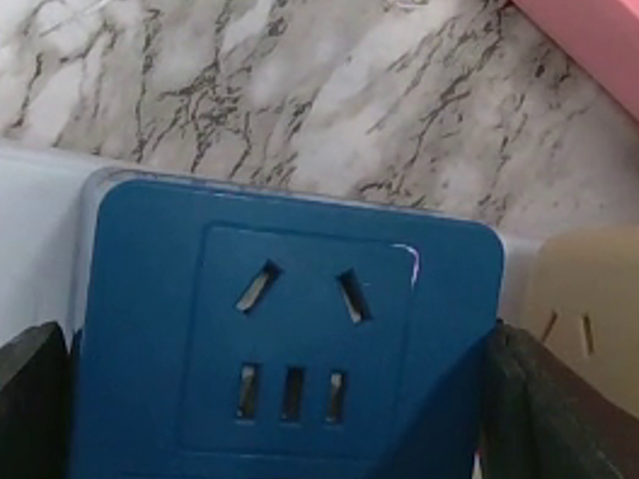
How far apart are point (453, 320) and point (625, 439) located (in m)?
0.042

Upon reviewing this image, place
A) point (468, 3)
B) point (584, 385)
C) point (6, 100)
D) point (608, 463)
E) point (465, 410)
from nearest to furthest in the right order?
point (608, 463), point (584, 385), point (465, 410), point (6, 100), point (468, 3)

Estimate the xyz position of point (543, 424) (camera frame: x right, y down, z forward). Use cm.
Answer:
(2.5, 2.1, 10.6)

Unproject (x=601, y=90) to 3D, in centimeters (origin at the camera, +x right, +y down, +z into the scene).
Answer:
(7.1, -3.8, 23.8)

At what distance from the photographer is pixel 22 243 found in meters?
0.180

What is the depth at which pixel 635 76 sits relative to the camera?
0.213 m

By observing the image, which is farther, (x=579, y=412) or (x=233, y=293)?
(x=233, y=293)

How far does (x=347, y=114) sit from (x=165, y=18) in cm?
4.7

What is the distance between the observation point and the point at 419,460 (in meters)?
0.137

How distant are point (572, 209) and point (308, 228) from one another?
12.8cm

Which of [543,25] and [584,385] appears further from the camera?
[543,25]

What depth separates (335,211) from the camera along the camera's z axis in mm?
131

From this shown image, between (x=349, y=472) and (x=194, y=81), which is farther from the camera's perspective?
(x=194, y=81)

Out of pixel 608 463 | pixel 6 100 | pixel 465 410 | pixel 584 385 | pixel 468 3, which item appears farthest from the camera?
pixel 468 3

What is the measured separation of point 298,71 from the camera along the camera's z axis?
0.714ft

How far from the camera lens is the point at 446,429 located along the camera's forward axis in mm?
138

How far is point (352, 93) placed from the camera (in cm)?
22.2

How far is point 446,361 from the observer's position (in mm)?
137

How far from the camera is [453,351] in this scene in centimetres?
13.7

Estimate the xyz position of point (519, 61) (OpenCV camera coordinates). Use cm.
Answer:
(4.9, -4.4, 23.2)

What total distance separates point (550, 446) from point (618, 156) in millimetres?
155

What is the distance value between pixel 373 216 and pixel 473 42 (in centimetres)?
10.9

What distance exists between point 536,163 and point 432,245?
4.31 inches
